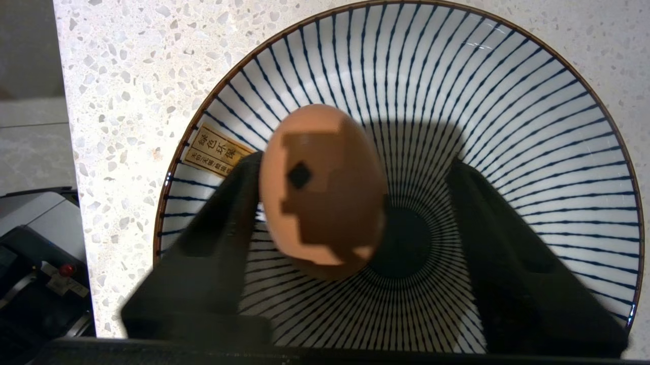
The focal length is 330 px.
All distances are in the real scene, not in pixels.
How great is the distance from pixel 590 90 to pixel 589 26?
2.41 inches

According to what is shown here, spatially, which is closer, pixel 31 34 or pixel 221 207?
pixel 221 207

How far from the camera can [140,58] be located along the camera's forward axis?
0.437 feet

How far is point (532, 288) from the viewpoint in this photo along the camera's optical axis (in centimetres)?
6.9

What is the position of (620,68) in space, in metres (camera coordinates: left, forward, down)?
(-0.144, 0.159, -0.056)

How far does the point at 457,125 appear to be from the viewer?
0.446 ft

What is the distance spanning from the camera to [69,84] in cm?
13.2

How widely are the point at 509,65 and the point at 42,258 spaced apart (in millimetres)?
872

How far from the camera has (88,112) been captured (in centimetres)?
13.3

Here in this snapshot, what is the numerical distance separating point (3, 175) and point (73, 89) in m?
1.090

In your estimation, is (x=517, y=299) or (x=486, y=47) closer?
(x=517, y=299)

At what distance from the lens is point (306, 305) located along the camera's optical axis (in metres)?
0.135

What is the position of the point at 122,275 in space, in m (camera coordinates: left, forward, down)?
(0.087, 0.137, 0.039)

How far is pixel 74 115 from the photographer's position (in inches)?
5.22

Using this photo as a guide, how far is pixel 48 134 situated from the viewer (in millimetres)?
900

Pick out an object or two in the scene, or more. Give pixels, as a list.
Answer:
- egg (320, 188)

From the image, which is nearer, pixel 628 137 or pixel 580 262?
pixel 580 262

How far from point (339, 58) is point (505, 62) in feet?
0.202
